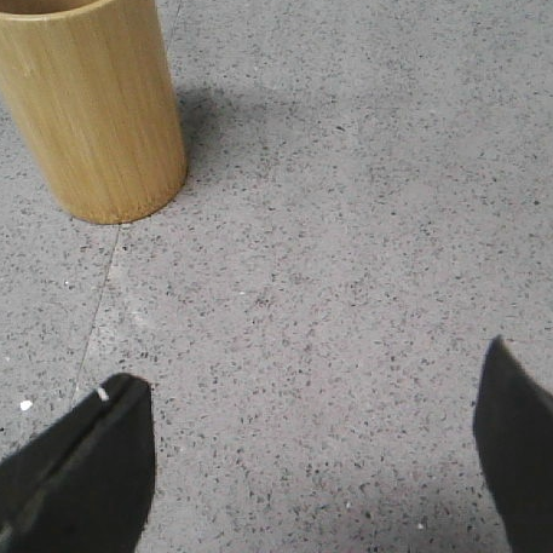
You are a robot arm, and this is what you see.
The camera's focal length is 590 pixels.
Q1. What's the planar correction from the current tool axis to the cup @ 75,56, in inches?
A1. left by 3.8, then up by 2.3

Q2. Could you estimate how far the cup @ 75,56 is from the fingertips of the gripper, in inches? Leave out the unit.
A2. 7.7

